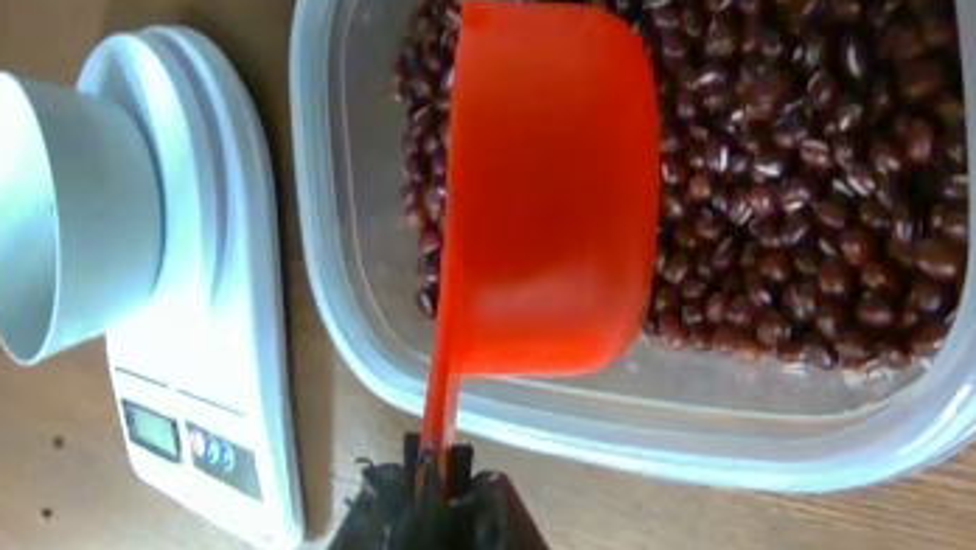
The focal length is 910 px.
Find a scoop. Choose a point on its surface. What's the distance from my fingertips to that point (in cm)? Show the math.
Where the fingertips would meet: pixel (452, 515), depth ≈ 9.5 cm
Scoop: pixel (553, 88), depth ≈ 11.1 cm
Ahead = object depth - fingertip depth = 11.1 - 9.5 = 1.6 cm
Right of the fingertips ≈ 1.2 cm
Down from the fingertips ≈ -4.6 cm
Total distance = √(ahead² + right² + down²) = √(1.6² + 1.2² + (-4.6)²) = 5.0 cm
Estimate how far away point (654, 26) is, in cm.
18.5
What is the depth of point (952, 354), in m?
0.118
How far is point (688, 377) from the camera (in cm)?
17.4
